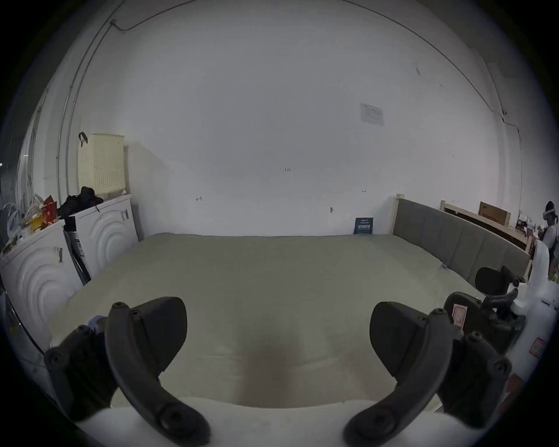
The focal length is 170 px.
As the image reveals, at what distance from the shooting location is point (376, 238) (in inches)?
42.99

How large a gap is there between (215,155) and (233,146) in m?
0.14

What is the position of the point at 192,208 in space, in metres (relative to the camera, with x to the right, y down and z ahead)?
(-0.646, -0.119, 1.113)

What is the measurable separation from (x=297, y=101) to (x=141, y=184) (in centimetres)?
137.0

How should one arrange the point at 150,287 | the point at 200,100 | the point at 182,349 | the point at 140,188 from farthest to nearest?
the point at 140,188, the point at 200,100, the point at 150,287, the point at 182,349

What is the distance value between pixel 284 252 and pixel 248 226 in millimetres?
391

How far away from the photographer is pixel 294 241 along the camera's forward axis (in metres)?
1.06

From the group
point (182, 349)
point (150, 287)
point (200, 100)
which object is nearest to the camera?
point (182, 349)

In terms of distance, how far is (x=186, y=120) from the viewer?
0.92 meters

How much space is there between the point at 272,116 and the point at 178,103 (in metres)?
0.74

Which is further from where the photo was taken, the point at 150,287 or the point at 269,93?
the point at 269,93

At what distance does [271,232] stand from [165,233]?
861 millimetres

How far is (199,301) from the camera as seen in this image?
513 millimetres

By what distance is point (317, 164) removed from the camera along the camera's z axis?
42.65 inches

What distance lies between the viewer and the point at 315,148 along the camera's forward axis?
104.9 cm

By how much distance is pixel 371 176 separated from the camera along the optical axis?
112.3 cm

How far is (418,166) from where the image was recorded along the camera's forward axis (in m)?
1.10

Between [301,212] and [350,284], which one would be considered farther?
[301,212]

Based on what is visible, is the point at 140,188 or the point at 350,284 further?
the point at 140,188

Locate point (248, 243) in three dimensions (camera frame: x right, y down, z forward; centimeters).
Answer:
(-20.1, 12.3, 103.4)

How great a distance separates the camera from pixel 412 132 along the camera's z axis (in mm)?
1007

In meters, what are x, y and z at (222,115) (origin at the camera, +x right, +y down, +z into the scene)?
(-0.399, -0.755, 0.935)

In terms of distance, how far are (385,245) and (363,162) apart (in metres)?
0.63
